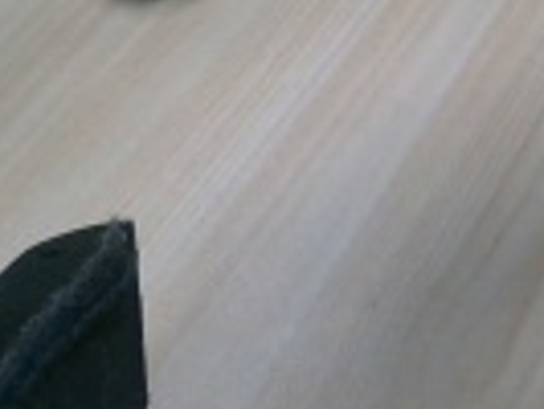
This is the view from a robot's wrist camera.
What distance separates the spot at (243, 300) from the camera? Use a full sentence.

The estimated depth of the spot at (243, 300) from the camera is 18.1 cm.

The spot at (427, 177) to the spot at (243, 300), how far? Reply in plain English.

Straight-line distance, the spot at (427, 177) to the spot at (243, 300): 4.9 cm.

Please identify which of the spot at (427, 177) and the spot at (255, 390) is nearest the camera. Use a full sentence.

Comparing the spot at (427, 177) and the spot at (255, 390), the smaller distance from the camera belongs to the spot at (255, 390).

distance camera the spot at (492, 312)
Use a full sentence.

In this image, the depth of the spot at (492, 312) is roughly 17.1 cm.

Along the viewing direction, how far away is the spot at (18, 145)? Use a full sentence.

Looking through the camera, the spot at (18, 145) is about 21.7 cm away.

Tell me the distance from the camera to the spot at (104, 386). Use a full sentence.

Seen from the camera, the spot at (104, 386) lies at a depth of 9.0 cm.

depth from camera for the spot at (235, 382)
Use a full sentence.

The spot at (235, 382) has a depth from the camera of 17.0 cm.

